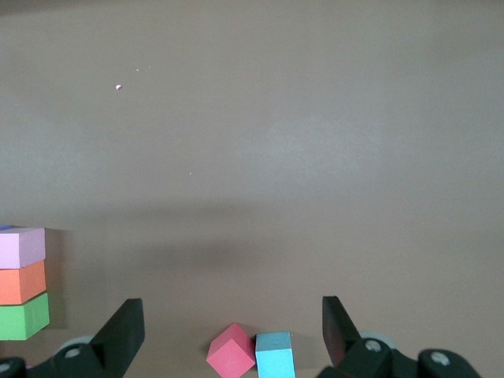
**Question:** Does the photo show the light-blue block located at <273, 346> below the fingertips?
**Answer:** yes

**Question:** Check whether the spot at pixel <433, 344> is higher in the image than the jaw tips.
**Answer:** no

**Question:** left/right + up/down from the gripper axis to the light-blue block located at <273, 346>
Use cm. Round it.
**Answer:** 5 right, 25 down

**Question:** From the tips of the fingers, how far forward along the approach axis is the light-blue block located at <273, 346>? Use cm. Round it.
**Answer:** 33

